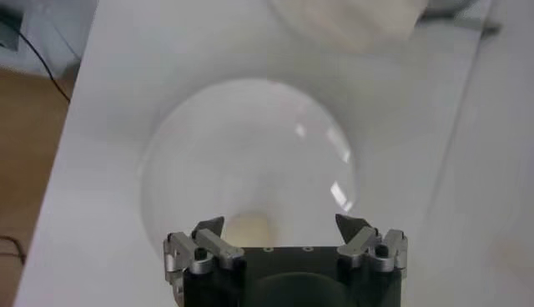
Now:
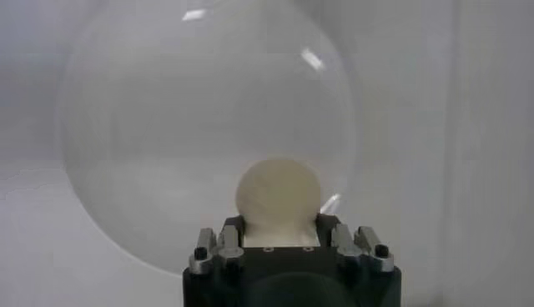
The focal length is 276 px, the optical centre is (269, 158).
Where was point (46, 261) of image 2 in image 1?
[100, 250]
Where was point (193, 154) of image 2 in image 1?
[225, 201]
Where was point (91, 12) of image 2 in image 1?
[187, 86]
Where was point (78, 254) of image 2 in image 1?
[122, 250]
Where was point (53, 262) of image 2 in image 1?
[104, 252]
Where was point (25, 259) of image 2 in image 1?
[87, 245]
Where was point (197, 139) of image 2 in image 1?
[231, 191]
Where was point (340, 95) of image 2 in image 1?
[343, 185]
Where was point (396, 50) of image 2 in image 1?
[395, 160]
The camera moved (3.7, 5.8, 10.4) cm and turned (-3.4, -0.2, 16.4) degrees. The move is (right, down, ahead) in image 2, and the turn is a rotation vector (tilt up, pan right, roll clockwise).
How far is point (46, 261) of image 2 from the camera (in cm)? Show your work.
Match in image 1: (100, 250)
Lens distortion: small
With the camera's turn undone = (100, 250) rotated by (3.4, 0.2, -16.4) degrees = (135, 275)
Parallax in x = 135 − 46 = 89 px
Pixels from centre = 135 − 269 = -134 px
Depth = (focal length × move right − pixels from centre × move ahead) / parallax = (276 × 3.7 − (-134) × 10.4) / 89 = (1021.2 − (-1393.6)) / 89 = 2414.8 / 89 = 27.1 cm
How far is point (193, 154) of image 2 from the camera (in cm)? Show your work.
Match in image 1: (225, 201)
Lens distortion: small
With the camera's turn undone = (225, 201) rotated by (3.4, 0.2, -16.4) degrees = (238, 195)
Parallax in x = 238 − 193 = 45 px
Pixels from centre = 238 − 269 = -31 px
Depth = (focal length × move right − pixels from centre × move ahead) / parallax = (276 × 3.7 − (-31) × 10.4) / 45 = (1021.2 − (-322.4)) / 45 = 1343.6 / 45 = 29.9 cm
